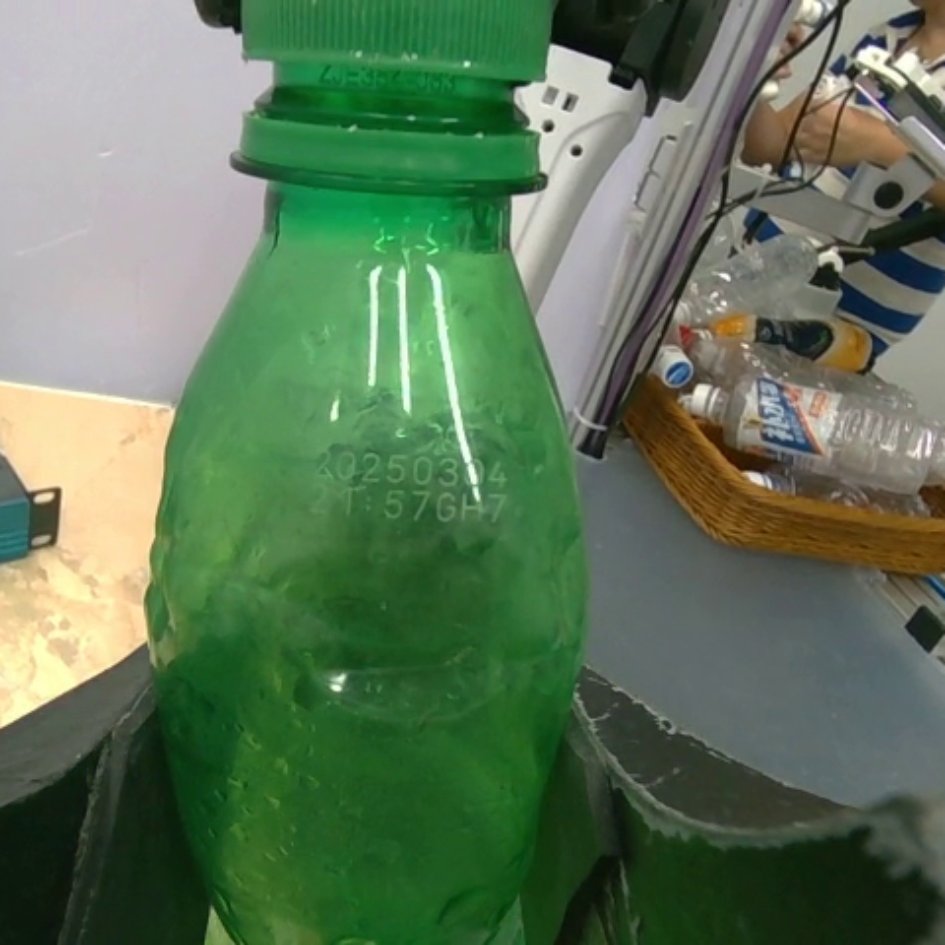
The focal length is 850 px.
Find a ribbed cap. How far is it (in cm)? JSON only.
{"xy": [469, 38], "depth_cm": 7.4}
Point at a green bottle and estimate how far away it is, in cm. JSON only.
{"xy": [371, 585], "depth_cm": 8.2}
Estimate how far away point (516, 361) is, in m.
0.09
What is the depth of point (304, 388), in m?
0.08
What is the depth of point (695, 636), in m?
0.61
